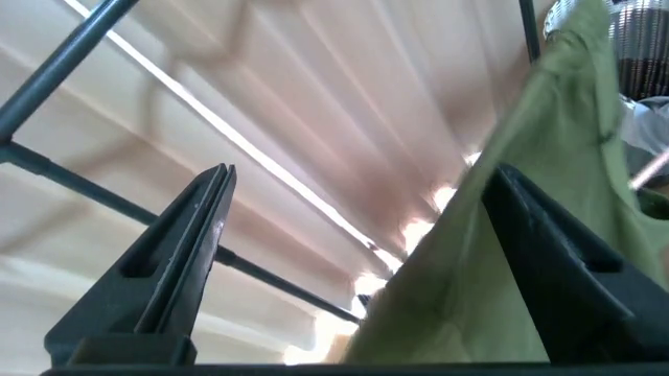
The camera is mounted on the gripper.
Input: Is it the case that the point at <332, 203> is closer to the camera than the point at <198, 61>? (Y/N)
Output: N.
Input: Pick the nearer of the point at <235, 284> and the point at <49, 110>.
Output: point at <49, 110>
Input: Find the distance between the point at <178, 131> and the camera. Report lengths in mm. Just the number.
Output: 629
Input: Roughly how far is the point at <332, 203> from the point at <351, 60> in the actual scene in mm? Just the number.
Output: 351
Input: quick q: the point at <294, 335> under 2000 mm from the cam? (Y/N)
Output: Y.
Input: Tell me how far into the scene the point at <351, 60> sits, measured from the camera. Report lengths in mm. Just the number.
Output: 747
